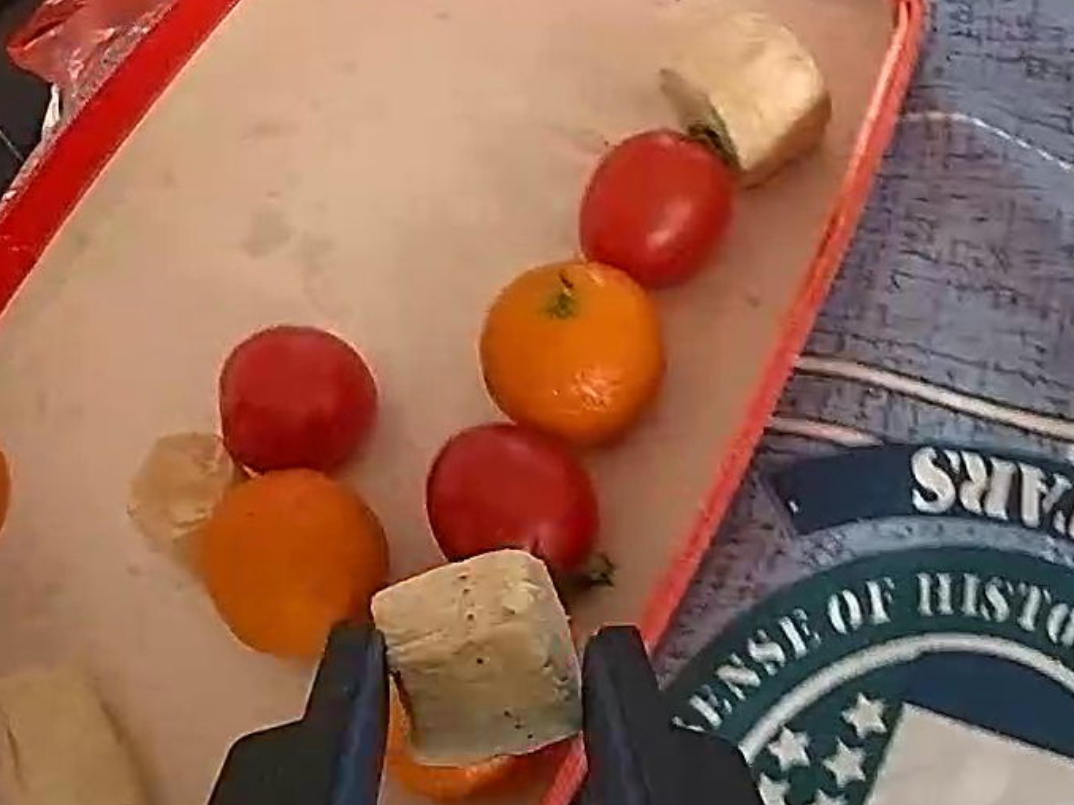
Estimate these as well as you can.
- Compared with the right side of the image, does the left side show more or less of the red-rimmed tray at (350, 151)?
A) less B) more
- B
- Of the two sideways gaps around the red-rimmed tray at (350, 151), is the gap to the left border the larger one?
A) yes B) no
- B
